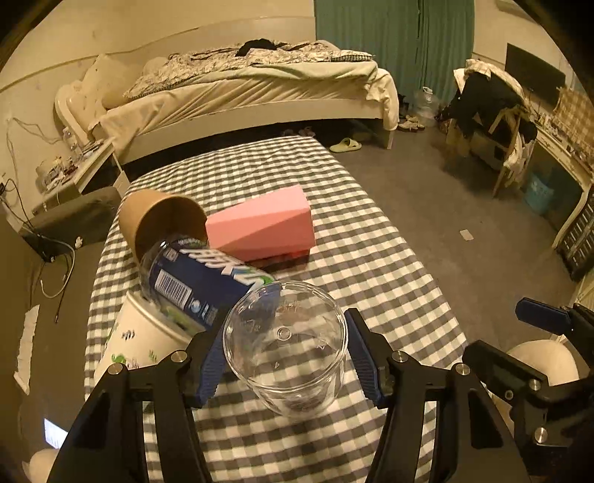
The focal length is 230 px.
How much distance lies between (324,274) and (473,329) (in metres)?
0.827

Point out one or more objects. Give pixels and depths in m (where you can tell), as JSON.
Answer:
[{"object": "white printed cup", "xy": [137, 342], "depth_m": 0.121}, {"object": "checked tablecloth", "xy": [333, 223], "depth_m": 0.264}, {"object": "brown paper cup", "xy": [160, 219], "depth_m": 0.187}, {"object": "pink faceted cup", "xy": [264, 223], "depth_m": 0.195}, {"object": "blue-labelled bottle", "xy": [208, 282], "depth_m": 0.144}, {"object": "clear glass cup", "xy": [288, 349]}]

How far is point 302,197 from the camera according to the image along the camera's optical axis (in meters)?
0.200

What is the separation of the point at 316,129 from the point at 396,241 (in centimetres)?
150.2

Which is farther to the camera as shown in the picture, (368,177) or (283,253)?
(368,177)

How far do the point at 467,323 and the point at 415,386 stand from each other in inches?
35.29

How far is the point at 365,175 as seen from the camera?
1217mm

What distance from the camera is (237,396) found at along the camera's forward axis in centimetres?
15.3

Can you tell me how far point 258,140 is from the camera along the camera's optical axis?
1.458 meters

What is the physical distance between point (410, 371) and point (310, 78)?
1.364 m

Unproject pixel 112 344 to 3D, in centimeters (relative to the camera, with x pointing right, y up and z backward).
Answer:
(-12.6, -6.4, -11.8)

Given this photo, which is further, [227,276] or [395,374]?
[227,276]

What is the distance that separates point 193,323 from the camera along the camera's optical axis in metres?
0.145

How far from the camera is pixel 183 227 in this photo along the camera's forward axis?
8.41 inches

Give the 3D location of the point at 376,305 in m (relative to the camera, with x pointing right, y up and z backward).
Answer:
(0.082, -0.047, -0.198)

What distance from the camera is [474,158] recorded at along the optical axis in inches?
59.08

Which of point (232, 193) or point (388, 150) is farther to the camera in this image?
point (388, 150)

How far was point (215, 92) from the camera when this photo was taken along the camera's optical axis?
3.127 feet
